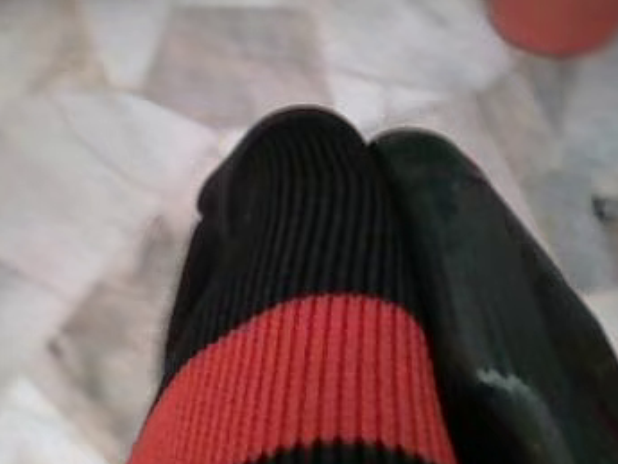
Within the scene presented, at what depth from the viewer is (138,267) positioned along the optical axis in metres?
0.878

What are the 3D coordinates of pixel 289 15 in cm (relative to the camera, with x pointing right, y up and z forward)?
(-3.1, 33.3, 110.1)

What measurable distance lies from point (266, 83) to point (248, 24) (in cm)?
13.2

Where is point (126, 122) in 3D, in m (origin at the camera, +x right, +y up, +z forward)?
(-0.256, 0.153, 0.998)

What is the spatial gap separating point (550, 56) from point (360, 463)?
104.5cm

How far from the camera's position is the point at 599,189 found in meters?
0.910

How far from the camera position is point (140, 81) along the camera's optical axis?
3.413 feet

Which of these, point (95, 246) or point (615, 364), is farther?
point (95, 246)

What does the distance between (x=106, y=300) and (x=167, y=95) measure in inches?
12.74

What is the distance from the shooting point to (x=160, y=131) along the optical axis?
988 mm

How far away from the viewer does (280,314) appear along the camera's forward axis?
0.215 ft

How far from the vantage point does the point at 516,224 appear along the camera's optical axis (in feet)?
0.308

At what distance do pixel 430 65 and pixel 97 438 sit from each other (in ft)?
2.143

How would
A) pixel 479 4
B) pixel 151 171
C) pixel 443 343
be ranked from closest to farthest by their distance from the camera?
pixel 443 343 < pixel 151 171 < pixel 479 4

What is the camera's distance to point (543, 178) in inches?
36.22

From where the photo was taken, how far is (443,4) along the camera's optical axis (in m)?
1.095

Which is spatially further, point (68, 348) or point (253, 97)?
point (253, 97)

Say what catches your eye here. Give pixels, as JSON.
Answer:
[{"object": "cloth", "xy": [291, 400]}]
